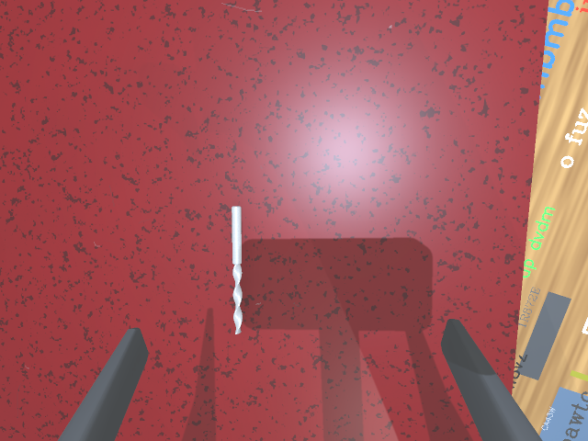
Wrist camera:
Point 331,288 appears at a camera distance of 19.9 centimeters.
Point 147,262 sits 21.2 centimeters from the camera.
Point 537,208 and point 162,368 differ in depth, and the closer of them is point 537,208.
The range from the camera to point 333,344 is 20.1 centimeters.
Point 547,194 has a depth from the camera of 18.3 centimeters.
